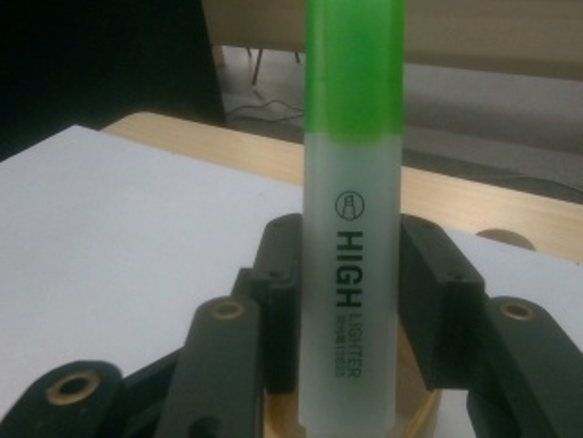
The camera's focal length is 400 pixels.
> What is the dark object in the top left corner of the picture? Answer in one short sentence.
It is a plain black panel-like shape with a straight edge.
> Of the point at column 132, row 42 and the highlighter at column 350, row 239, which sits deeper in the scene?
The more distant is the point at column 132, row 42.
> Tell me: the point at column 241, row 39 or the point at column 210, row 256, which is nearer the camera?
Closer: the point at column 210, row 256
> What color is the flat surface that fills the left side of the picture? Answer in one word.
White
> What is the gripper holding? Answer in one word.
Highlighter
